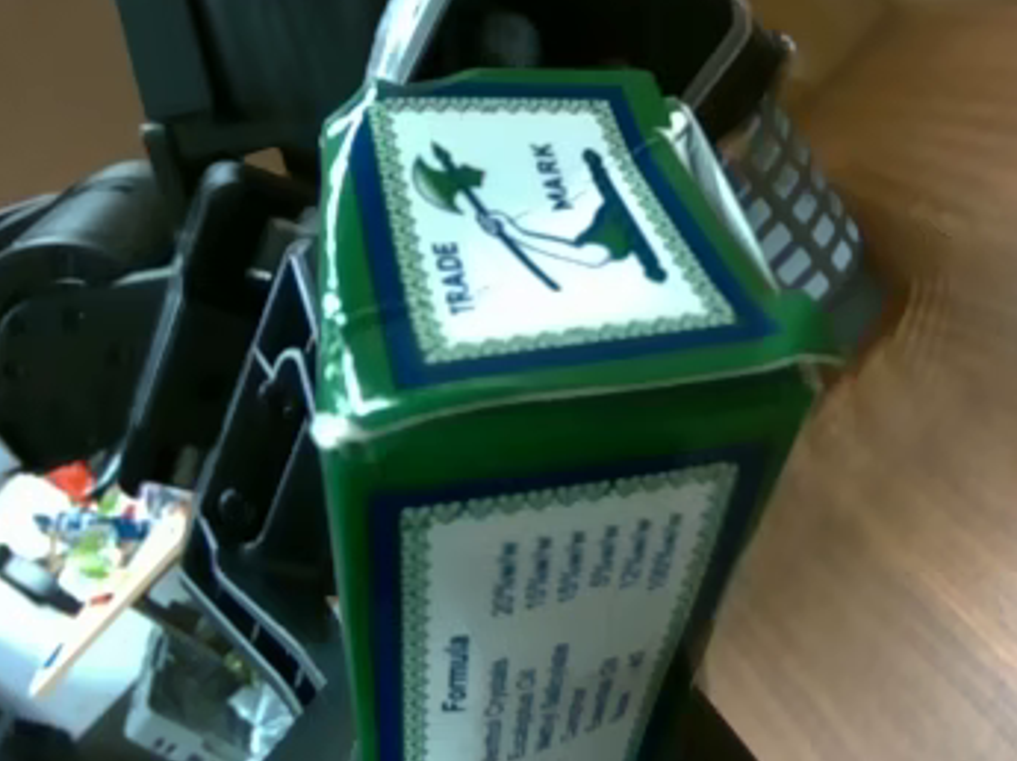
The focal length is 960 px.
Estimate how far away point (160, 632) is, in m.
2.262
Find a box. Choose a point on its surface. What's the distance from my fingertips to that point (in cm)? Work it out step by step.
Where the fingertips would meet: pixel (516, 697), depth ≈ 9.5 cm
Box: pixel (570, 352), depth ≈ 5.1 cm
Forward = object depth - fingertip depth = 5.1 - 9.5 = -4.4 cm
Right of the fingertips ≈ 0.3 cm
Down from the fingertips ≈ -3.5 cm
Distance = √(forward² + right² + down²) = √((-4.4)² + 0.3² + (-3.5)²) = 5.6 cm
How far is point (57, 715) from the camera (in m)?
2.382
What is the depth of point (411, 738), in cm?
6.3
